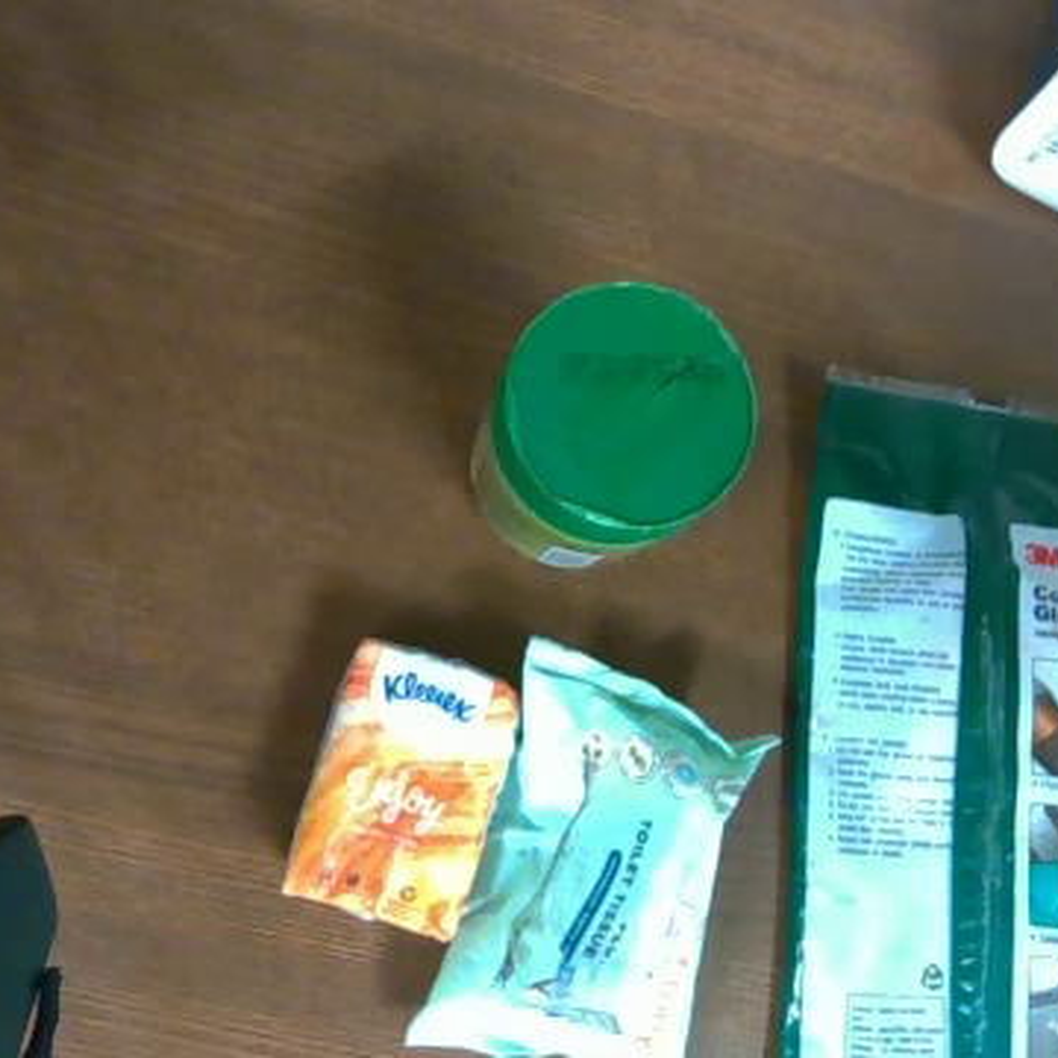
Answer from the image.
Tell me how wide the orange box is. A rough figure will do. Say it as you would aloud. five centimetres
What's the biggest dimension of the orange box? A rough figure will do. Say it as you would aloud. seven centimetres
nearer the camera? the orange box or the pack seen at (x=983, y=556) the orange box
